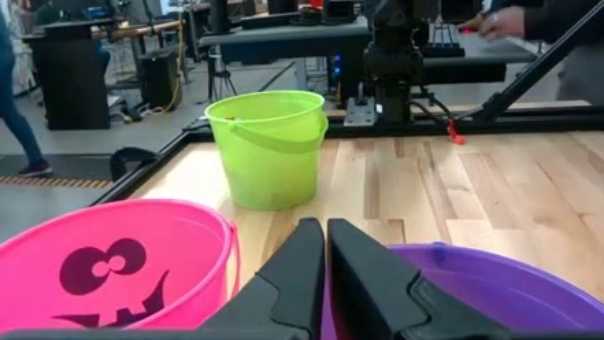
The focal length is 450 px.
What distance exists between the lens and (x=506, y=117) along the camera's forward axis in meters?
0.742

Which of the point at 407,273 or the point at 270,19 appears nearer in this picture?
the point at 407,273

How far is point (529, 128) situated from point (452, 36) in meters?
0.451

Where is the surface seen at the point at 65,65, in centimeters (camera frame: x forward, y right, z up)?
(408.0, -225.3, 99.4)

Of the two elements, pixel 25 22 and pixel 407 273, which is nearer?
pixel 407 273

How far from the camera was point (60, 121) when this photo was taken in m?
4.275

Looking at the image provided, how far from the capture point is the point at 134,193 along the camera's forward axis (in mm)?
608

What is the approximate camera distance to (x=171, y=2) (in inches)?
201.28

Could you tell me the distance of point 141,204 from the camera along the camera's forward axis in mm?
305

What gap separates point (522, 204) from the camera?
498mm

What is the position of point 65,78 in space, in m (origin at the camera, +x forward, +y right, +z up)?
(4.125, -2.275, 0.873)

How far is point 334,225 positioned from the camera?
10.3 cm

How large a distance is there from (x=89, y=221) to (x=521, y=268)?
0.262 m

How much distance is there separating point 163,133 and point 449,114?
11.348ft

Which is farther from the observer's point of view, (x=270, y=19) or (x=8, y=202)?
(x=8, y=202)

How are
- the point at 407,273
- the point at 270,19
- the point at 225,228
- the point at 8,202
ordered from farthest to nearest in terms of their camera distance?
the point at 8,202 → the point at 270,19 → the point at 225,228 → the point at 407,273

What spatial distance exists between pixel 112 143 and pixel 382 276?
403.1 centimetres

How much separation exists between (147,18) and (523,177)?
5241 mm

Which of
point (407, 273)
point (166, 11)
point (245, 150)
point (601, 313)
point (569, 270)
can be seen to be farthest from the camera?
point (166, 11)

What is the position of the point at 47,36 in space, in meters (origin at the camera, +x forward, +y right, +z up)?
(4.023, -2.399, 1.256)

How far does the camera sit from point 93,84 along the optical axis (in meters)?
4.113

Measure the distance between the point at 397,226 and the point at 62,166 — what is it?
346.9cm

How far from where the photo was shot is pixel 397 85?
28.11 inches
